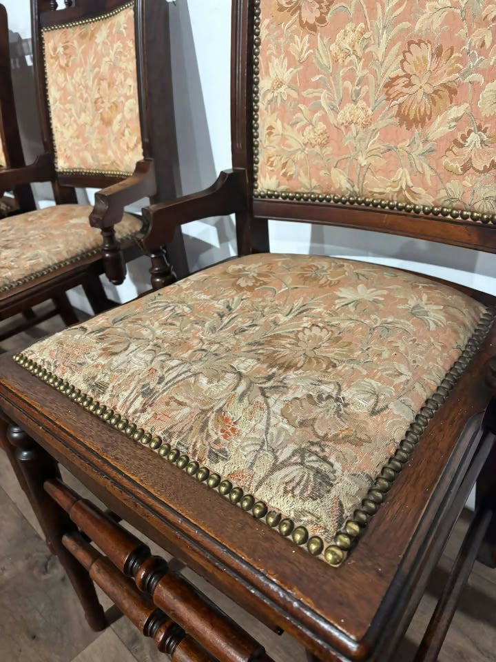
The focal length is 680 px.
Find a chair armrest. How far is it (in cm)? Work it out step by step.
Location: (195, 207)
Edges: (142, 239), (246, 183)
Apparent size = √((246 − 142)² + (239 − 183)²) = 118 px
Actual size ≈ 18.2 cm
Depth = focal length × actual size / apparent size = 680 × 18.2 / 118 = 104.9 cm
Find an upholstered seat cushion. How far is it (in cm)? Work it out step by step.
Location: (277, 382)
Edges: (18, 358), (452, 382)
Apparent size = √((452 − 18)² + (382 − 358)²) = 435 px
Actual size ≈ 50.7 cm
Depth = focal length × actual size / apparent size = 680 × 50.7 / 435 = 79.3 cm
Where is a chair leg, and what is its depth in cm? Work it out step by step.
Location: (54, 518)
Edges: (13, 423), (98, 630)
Apparent size = √((98 − 13)² + (630 − 423)²) = 224 px
Actual size ≈ 32.0 cm
Depth = focal length × actual size / apparent size = 680 × 32.0 / 224 = 97.1 cm
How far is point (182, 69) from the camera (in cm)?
126.7
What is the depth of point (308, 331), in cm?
85.0
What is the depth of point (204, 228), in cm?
140.9
